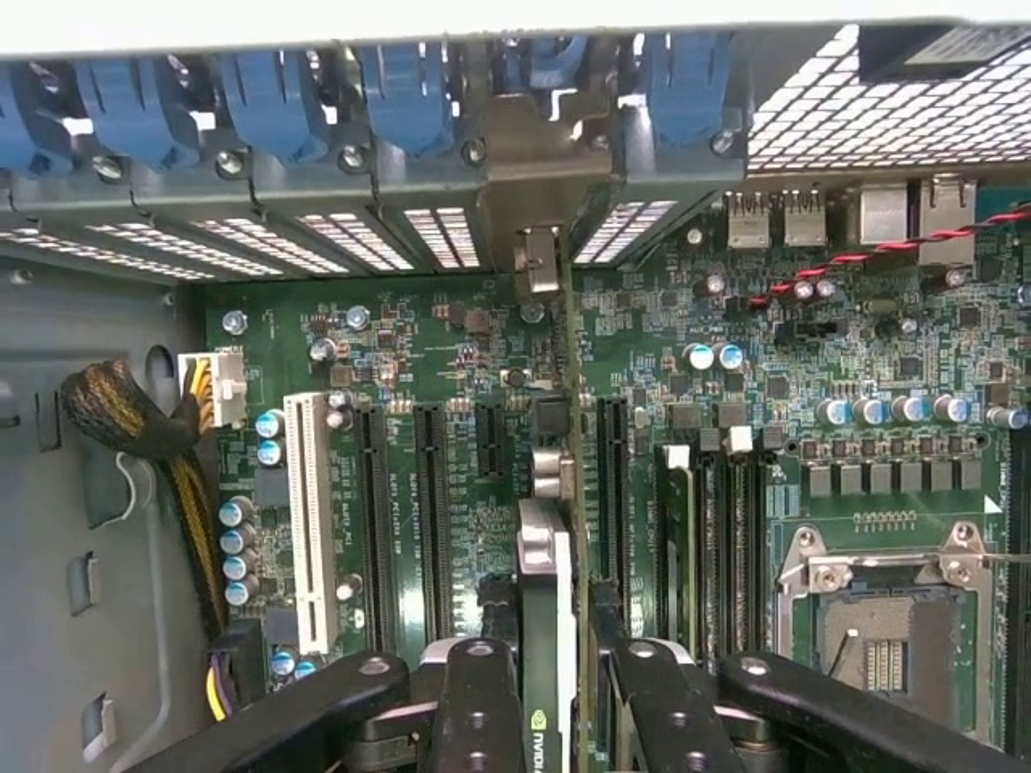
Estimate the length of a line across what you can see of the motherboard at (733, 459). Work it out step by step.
Real size: about 26.6 cm
Opposite edges: (246, 423), (1013, 481)
Size in pixels = sqrt((1013 - 246)^2 + (481 - 423)^2) = 769 px
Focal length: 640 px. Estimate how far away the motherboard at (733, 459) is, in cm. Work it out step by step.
Distance = focal length * real size / size in pixels = 640 * 26.6 / 769 = 22.1 cm
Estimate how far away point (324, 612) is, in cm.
20.8
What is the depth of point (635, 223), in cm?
14.1
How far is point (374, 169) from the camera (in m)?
0.105
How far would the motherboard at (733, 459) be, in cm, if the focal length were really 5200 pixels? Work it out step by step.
Distance = focal length * real size / size in pixels = 5200 * 26.6 / 769 = 179.9 cm
